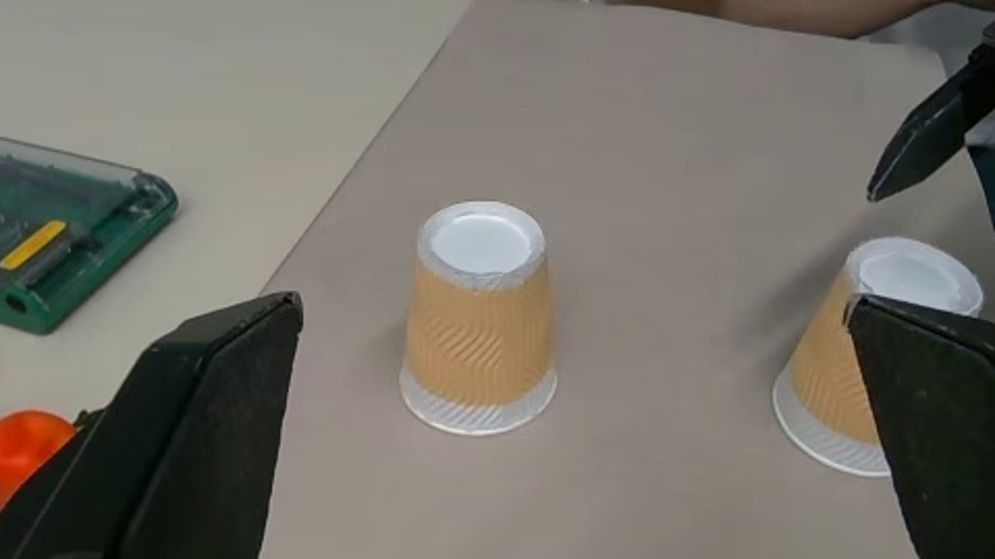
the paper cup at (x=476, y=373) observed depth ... 35.3 centimetres
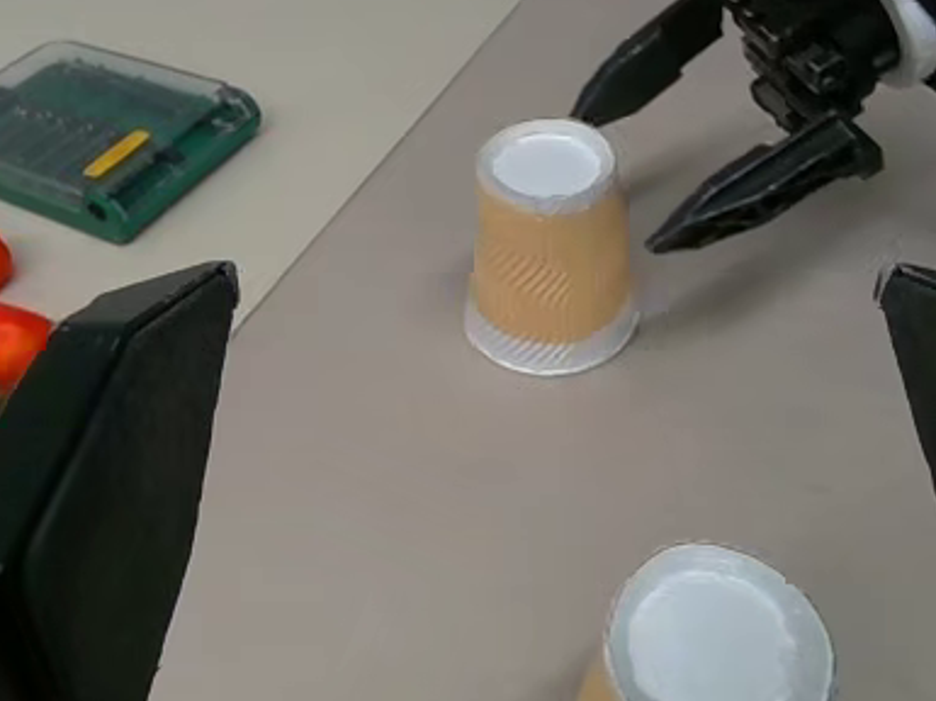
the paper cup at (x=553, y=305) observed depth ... 37.3 centimetres
